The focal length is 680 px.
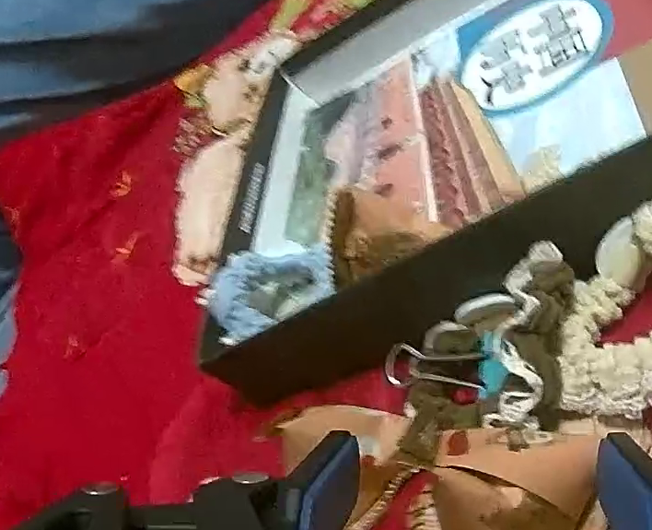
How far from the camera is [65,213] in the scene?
0.617 meters

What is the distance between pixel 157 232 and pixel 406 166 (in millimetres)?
218

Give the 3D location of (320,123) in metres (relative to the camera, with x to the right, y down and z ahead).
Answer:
(-0.005, -0.081, 0.391)

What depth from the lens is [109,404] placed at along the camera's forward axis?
37.6 centimetres

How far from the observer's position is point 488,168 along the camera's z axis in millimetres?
269

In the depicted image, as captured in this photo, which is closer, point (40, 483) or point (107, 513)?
point (107, 513)

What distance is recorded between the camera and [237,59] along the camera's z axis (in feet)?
1.921

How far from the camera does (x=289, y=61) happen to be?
1.340 ft

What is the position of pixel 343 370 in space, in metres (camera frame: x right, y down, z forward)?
(0.006, 0.039, 0.256)

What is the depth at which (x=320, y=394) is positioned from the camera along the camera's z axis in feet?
0.868

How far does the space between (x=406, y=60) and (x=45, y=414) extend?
12.60 inches

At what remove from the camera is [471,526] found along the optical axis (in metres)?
0.126

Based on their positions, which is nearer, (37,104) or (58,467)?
(58,467)

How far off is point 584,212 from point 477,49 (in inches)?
6.58

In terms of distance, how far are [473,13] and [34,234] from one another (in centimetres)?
46.9

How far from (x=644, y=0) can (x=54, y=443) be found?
0.402 metres

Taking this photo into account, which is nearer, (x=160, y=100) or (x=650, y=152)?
(x=650, y=152)

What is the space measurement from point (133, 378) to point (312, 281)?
140mm

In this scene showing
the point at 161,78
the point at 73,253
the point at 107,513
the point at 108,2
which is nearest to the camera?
the point at 107,513

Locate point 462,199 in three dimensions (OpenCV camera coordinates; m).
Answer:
(0.054, -0.026, 0.270)

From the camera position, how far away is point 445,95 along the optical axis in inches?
12.74

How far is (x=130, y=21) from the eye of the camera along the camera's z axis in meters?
0.624

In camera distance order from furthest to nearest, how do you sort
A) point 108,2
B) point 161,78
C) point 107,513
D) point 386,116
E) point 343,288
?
1. point 161,78
2. point 108,2
3. point 386,116
4. point 343,288
5. point 107,513
